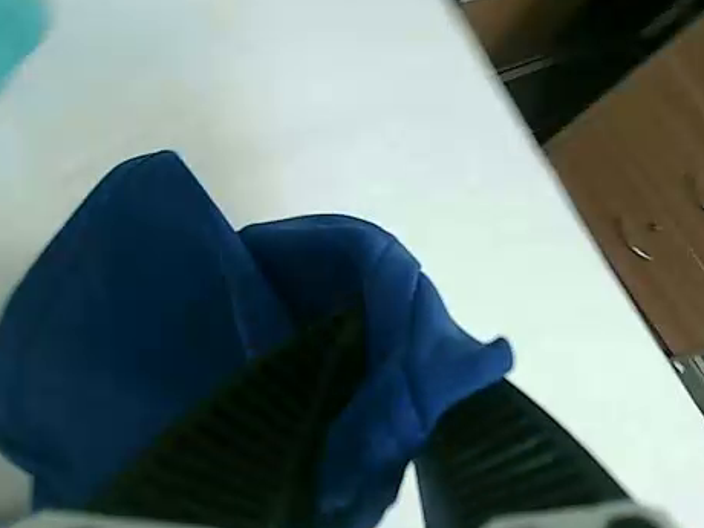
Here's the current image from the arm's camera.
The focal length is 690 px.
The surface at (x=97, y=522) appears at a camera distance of 0.081 m.
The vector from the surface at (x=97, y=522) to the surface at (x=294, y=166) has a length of 0.311 m.
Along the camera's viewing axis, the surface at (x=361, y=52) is 0.419 m out.
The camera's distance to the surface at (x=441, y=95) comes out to 0.433 m.
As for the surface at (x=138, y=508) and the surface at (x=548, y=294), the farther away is the surface at (x=548, y=294).
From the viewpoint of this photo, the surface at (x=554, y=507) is 0.085 m away.
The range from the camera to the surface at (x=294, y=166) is 0.381 m.
